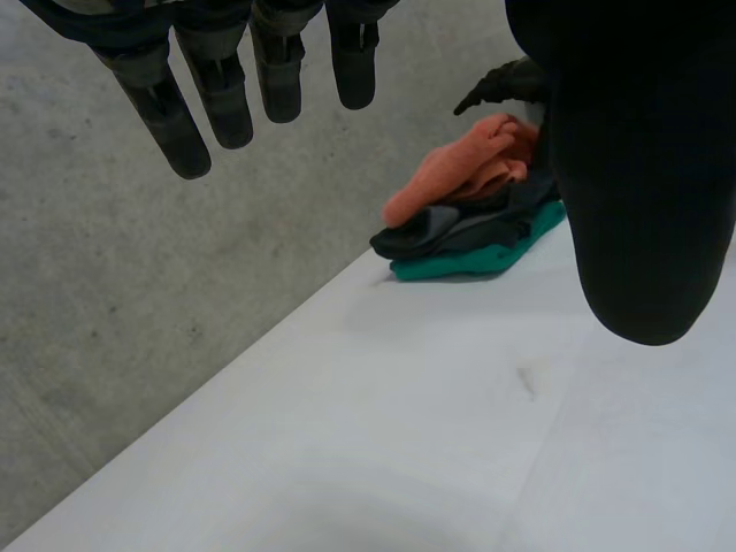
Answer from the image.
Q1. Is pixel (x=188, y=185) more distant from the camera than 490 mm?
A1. Yes.

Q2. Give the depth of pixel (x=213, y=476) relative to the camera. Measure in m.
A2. 0.443 m.

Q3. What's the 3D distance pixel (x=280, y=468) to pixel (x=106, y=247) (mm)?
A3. 415 mm.

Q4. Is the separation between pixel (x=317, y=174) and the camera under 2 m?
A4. Yes.

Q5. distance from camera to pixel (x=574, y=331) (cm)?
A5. 39.2 cm.

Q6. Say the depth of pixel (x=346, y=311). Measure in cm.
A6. 68.8 cm.

